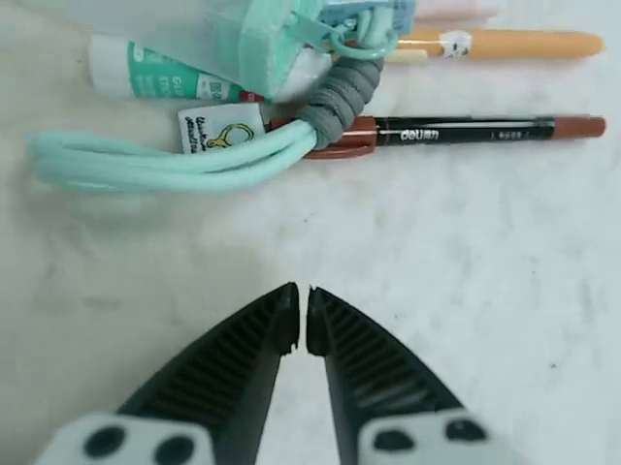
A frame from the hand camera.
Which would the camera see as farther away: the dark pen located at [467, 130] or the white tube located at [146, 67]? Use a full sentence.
Looking at the dark pen located at [467, 130] and the white tube located at [146, 67], the one further back is the dark pen.
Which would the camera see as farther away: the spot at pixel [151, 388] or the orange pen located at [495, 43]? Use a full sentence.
Looking at the spot at pixel [151, 388] and the orange pen located at [495, 43], the one further back is the orange pen located at [495, 43].
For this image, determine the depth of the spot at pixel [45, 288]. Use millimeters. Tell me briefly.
The depth of the spot at pixel [45, 288] is 129 millimeters.
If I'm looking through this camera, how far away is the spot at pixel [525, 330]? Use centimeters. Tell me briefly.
The depth of the spot at pixel [525, 330] is 15.3 centimeters.
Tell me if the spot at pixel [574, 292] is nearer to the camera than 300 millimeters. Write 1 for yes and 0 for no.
1
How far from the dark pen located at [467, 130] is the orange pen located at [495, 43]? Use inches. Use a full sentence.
A string stretched from the orange pen located at [495, 43] to the dark pen located at [467, 130] would measure 1.5 inches.
